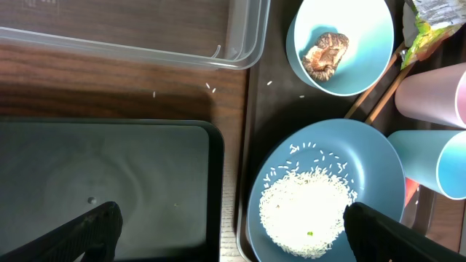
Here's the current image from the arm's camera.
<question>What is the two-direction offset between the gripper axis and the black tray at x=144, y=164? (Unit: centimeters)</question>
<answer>9.9 centimeters to the left, 7.4 centimeters down</answer>
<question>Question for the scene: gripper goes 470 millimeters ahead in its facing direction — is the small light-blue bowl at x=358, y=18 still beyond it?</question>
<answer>no</answer>
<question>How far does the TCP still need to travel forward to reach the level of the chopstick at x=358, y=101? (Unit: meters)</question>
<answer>about 0.222 meters</answer>
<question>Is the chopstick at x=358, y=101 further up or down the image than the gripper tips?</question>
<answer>up</answer>
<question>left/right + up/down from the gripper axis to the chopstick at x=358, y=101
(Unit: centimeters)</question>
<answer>16.1 centimeters to the right, 2.7 centimeters down</answer>
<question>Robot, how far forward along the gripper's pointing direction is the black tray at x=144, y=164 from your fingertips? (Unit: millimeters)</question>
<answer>about 146 millimeters</answer>
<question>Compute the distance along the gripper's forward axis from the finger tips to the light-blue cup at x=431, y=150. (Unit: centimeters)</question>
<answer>about 15.0 centimeters</answer>
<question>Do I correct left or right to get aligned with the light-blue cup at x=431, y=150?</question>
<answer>right</answer>
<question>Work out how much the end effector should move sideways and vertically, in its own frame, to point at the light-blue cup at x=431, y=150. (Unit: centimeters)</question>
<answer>21.5 centimeters to the right, 5.9 centimeters down</answer>
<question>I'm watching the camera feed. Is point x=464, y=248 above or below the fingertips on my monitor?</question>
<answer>below</answer>
